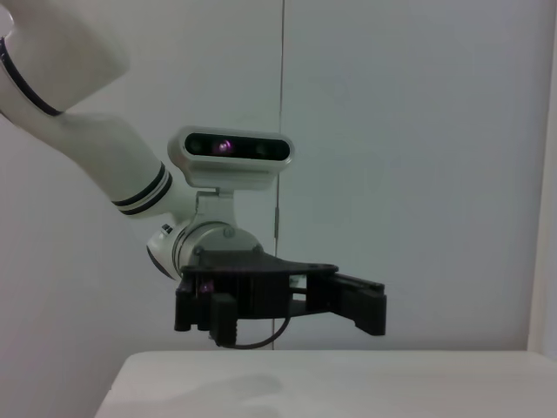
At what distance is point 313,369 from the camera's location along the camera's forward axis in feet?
2.161

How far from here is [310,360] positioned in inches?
27.05

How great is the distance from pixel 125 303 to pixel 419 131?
459 millimetres

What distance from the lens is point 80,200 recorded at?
0.687 meters

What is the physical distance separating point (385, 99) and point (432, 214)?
17.2 centimetres

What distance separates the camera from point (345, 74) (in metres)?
0.695

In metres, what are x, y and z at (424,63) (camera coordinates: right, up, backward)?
(0.186, 0.196, -0.705)

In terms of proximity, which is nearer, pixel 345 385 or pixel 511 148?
pixel 345 385

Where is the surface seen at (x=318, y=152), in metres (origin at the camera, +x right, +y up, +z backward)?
(0.046, 0.078, -0.705)

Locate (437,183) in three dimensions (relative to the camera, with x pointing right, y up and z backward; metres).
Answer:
(0.211, 0.038, -0.728)

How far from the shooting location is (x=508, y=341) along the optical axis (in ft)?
2.489

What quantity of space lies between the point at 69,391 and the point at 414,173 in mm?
556

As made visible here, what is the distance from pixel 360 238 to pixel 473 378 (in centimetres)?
22.2

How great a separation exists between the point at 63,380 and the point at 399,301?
471 millimetres

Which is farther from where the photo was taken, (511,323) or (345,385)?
(511,323)

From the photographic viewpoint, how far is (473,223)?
74.1 cm

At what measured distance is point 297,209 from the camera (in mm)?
712

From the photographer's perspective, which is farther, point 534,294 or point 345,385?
point 534,294

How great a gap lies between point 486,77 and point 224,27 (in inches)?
13.93

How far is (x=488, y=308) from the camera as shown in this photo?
2.474 feet

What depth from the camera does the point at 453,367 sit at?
679mm
